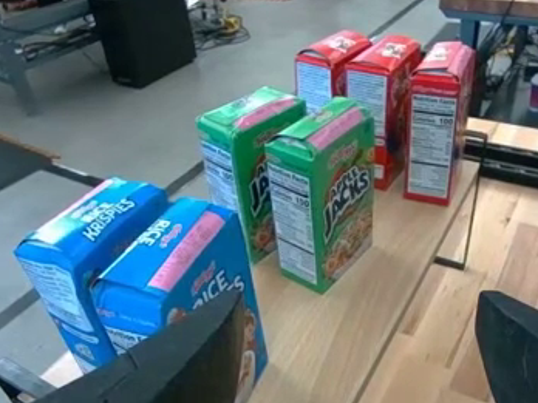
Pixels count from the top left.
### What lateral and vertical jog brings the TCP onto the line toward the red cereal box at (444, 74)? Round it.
Right 0.08 m / up 0.03 m

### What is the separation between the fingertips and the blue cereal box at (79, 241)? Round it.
0.19 m

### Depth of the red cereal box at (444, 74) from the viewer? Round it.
0.39 m

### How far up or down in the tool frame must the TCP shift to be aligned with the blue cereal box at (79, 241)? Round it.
Down 0.03 m

